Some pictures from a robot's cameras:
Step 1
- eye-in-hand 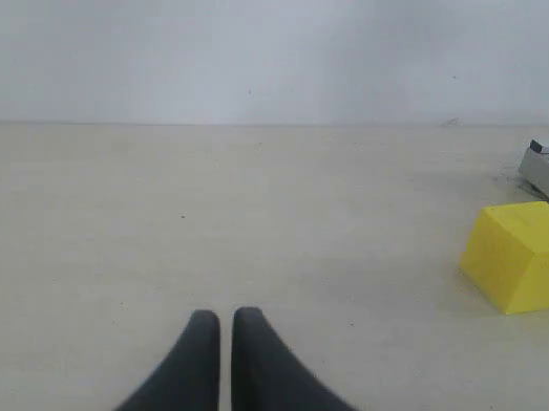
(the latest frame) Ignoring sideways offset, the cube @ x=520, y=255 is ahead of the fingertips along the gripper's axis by 24.1 cm.
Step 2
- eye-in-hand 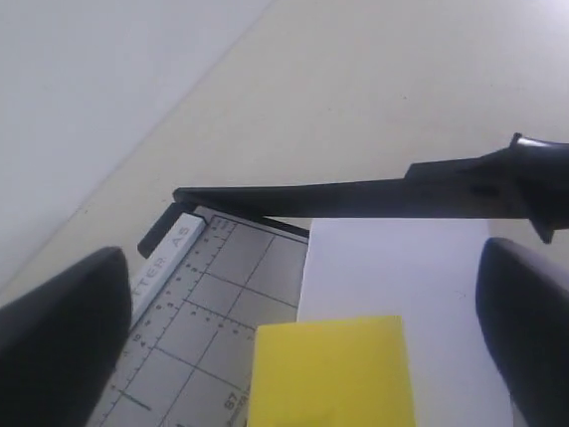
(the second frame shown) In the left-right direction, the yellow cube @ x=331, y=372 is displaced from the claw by 0.9 cm right.
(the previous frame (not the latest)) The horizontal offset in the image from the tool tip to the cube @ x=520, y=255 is 20.7 cm right.
